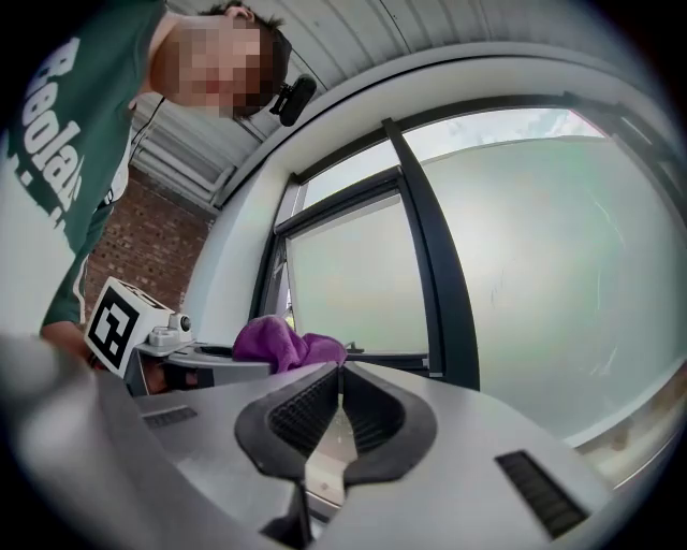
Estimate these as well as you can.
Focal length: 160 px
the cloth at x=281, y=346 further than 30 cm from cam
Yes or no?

no

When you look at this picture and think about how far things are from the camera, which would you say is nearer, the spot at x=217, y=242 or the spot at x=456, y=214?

the spot at x=456, y=214

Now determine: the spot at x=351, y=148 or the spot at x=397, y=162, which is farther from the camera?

the spot at x=351, y=148

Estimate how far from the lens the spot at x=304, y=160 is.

roughly 120.1 cm

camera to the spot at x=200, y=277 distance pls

roughly 91.0 cm

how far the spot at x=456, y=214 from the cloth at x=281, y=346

roughly 70.0 cm

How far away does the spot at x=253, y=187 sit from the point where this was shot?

roughly 94.2 cm

